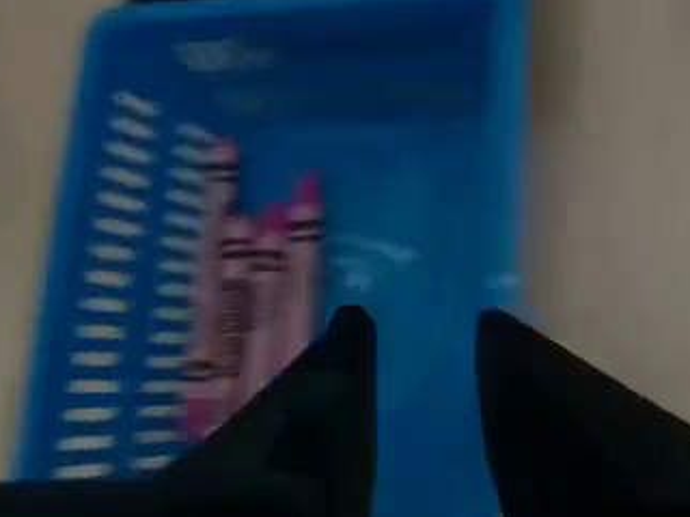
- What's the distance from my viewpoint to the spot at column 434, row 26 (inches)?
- 6.3 in
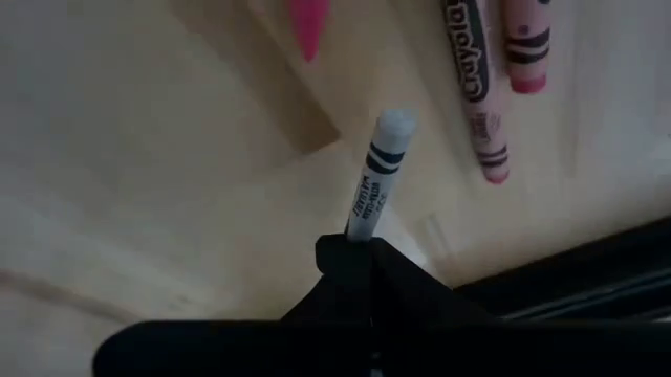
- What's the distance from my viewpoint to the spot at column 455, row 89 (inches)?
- 3.5 in
